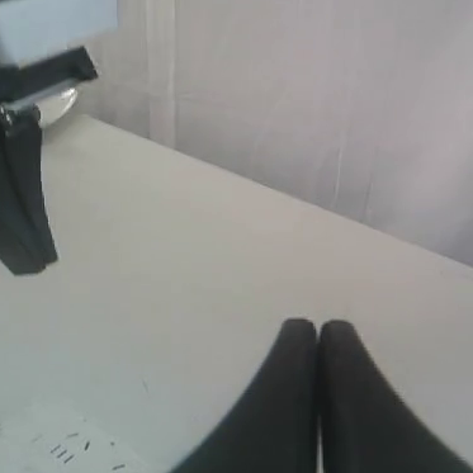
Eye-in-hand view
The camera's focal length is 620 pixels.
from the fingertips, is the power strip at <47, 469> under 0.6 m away yes
